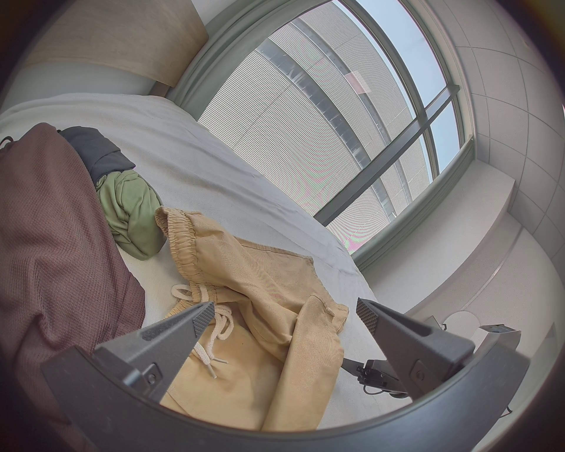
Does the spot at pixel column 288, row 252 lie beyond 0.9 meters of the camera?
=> no
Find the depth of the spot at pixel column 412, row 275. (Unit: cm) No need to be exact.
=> 149 centimeters
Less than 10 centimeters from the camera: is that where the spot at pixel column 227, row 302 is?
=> no
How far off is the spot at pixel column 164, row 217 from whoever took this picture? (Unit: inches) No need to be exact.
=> 6 inches
